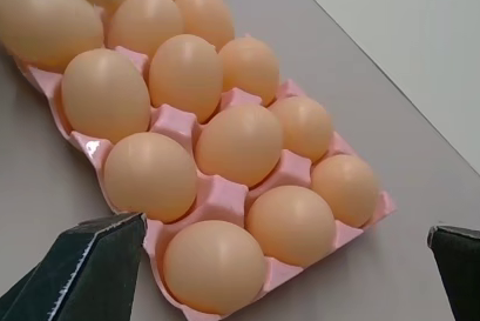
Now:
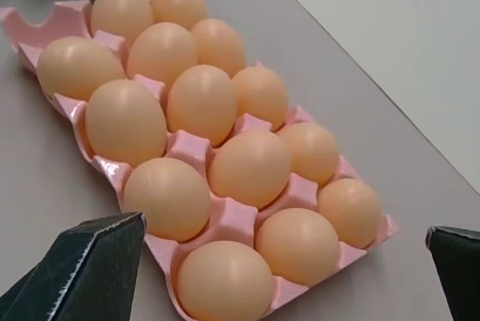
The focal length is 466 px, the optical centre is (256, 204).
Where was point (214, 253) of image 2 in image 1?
[202, 234]
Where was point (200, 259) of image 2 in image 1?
[187, 240]
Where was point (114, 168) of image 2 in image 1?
[93, 145]
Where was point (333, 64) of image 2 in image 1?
[326, 38]
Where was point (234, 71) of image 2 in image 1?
[222, 42]
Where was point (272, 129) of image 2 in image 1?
[263, 104]
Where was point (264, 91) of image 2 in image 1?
[254, 63]
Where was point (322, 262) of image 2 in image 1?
[316, 242]
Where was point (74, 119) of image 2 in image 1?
[49, 93]
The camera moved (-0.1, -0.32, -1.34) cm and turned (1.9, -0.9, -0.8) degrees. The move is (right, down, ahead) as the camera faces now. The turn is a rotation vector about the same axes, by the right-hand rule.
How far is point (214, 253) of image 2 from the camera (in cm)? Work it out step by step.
Match in image 1: (202, 234)
Lens distortion: small
Corrected for the turn = (202, 234) rotated by (-1.9, 0.9, 0.8) degrees = (209, 249)
Shift in x = 209 − 214 = -5 px, too small to triangulate
Depth by eye ≈ 20.3 cm
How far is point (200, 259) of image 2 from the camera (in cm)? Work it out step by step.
Match in image 1: (187, 240)
Lens distortion: small
Corrected for the turn = (187, 240) rotated by (-1.9, 0.9, 0.8) degrees = (194, 255)
Shift in x = 194 − 200 = -6 px, too small to triangulate
Depth by eye ≈ 20.2 cm
